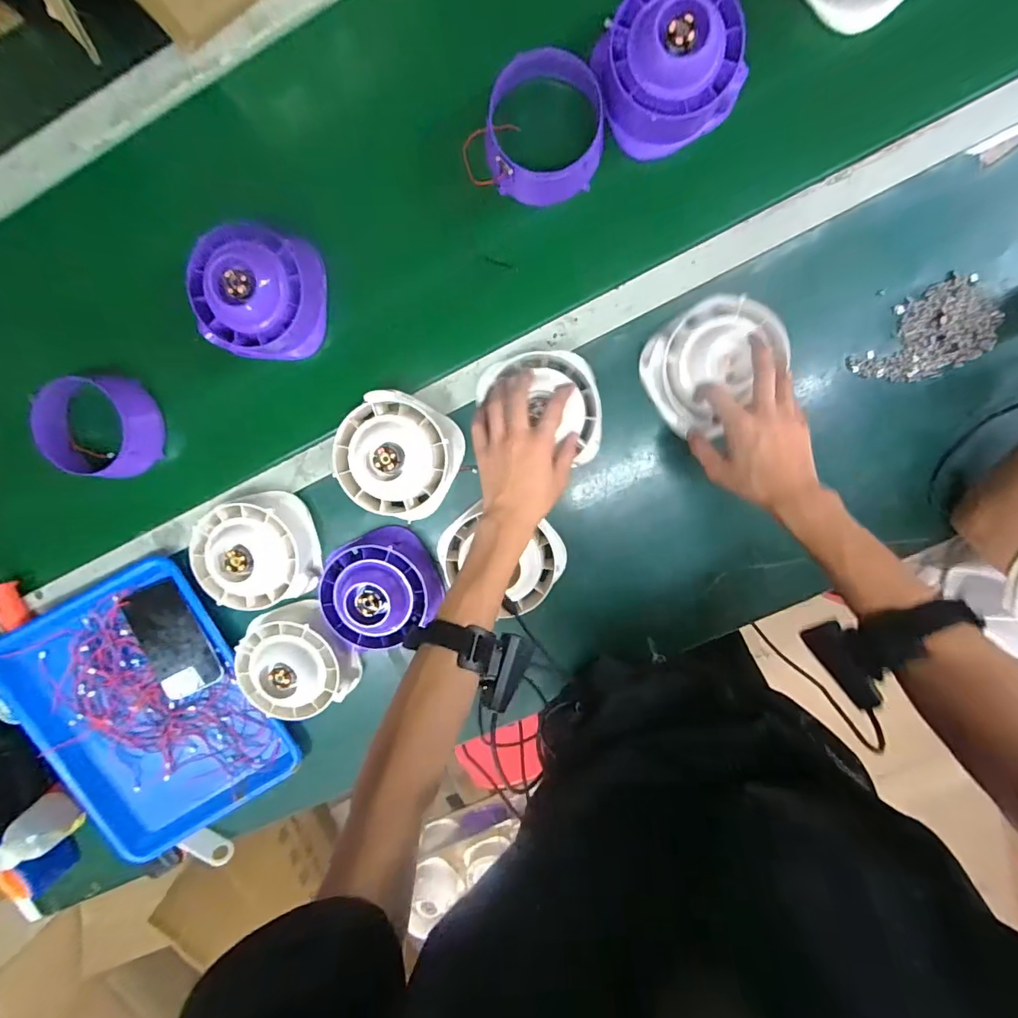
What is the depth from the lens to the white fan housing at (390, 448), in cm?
54.3
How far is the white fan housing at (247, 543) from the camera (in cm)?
57.5
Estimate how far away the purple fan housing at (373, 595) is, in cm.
57.3
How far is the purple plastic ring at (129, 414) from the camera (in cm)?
57.4
